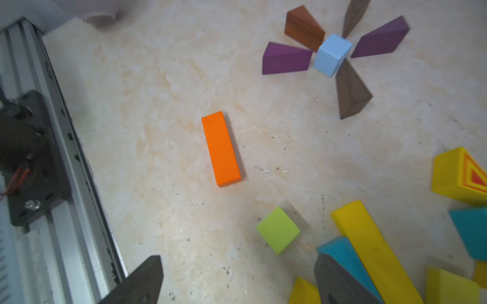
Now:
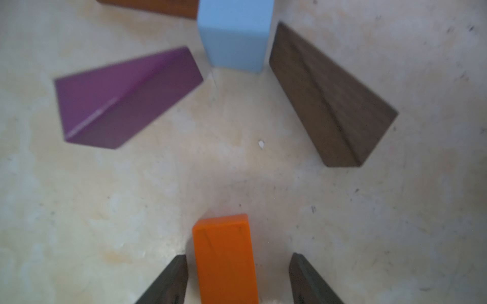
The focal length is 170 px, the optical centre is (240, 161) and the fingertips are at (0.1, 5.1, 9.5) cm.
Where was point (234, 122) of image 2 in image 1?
[310, 88]
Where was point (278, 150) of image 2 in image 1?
[323, 105]
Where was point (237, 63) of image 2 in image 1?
[323, 68]
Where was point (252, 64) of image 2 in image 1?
[328, 73]
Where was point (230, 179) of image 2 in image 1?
[298, 105]
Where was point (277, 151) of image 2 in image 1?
[322, 105]
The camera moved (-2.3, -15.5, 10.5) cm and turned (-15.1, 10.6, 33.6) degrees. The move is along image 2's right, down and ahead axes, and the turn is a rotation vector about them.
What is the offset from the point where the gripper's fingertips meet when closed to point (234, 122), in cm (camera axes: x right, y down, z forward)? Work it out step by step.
In image 1: (310, 88)
Lens distortion: small
Corrected for the turn = (310, 88) rotated by (15.1, -10.6, -33.6) degrees = (214, 9)
Disparity in y = 9 − 122 = -113 px
Pixels from centre = 9 − 161 = -152 px
Depth = (focal length × move down − pixels from centre × move ahead) / disparity = (170 × (-15.5) − (-152) × 10.5) / (-113) = (-2635 − (-1596)) / (-113) = -1039 / (-113) = 9.2 cm
Right of the camera = (x − centre x) × depth / focal length = (234 − 240) × 9.2 / 170 = -0.3 cm
Down from the camera = (y − centre y) × depth / focal length = (122 − 161) × 9.2 / 170 = -2.1 cm
Offset = (right, down, depth) − fingertips = (-0.3, -2.1, 9.2) − (0.1, 5.1, 9.5) = (-0.4, -7.2, -0.3) cm
Would the fingertips close on that exact spot? no
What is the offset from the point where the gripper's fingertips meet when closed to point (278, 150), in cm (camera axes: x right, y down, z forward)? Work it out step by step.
In image 1: (323, 105)
Lens distortion: small
Corrected for the turn = (323, 105) rotated by (15.1, -10.6, -33.6) degrees = (237, 23)
Disparity in y = 23 − 150 = -127 px
Pixels from centre = 23 − 161 = -138 px
Depth = (focal length × move down − pixels from centre × move ahead) / disparity = (170 × (-15.5) − (-138) × 10.5) / (-127) = (-2635 − (-1449)) / (-127) = -1186 / (-127) = 9.3 cm
Right of the camera = (x − centre x) × depth / focal length = (278 − 240) × 9.3 / 170 = 2.1 cm
Down from the camera = (y − centre y) × depth / focal length = (150 − 161) × 9.3 / 170 = -0.6 cm
Offset = (right, down, depth) − fingertips = (2.1, -0.6, 9.3) − (0.1, 5.1, 9.5) = (2.0, -5.7, -0.2) cm
Would the fingertips close on that exact spot? no
